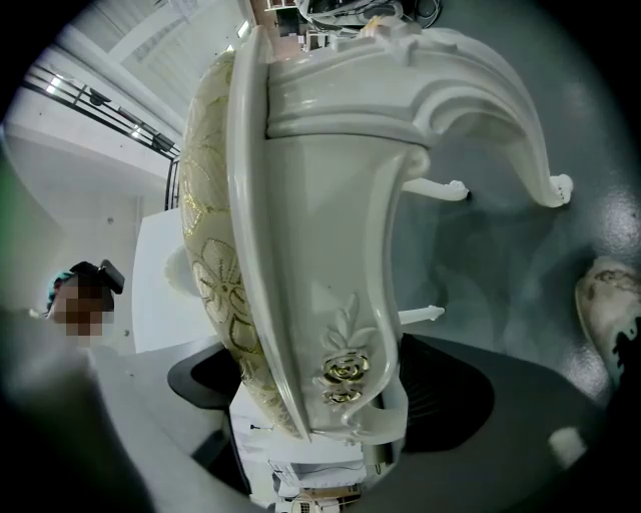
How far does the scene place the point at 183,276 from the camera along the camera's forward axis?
966 millimetres
